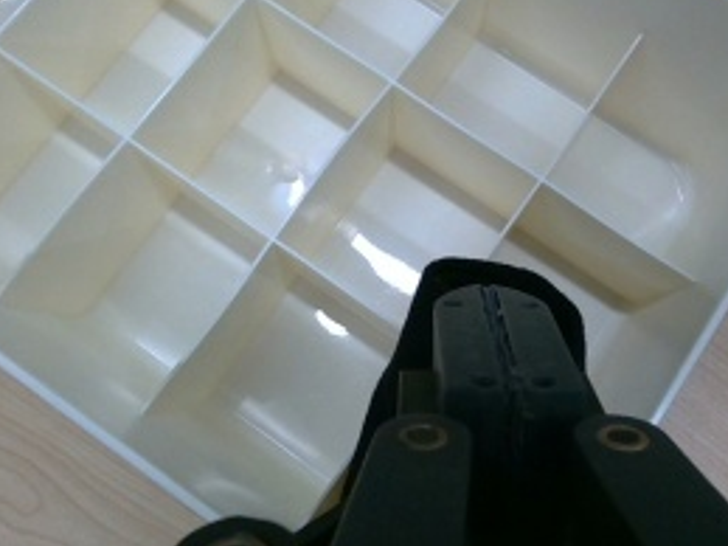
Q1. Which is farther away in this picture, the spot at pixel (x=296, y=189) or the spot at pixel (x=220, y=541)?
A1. the spot at pixel (x=296, y=189)

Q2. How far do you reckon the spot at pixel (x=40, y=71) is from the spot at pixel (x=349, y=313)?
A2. 141 millimeters

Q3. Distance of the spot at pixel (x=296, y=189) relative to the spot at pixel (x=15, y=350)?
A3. 112 millimeters

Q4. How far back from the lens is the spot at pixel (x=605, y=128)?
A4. 239 millimeters

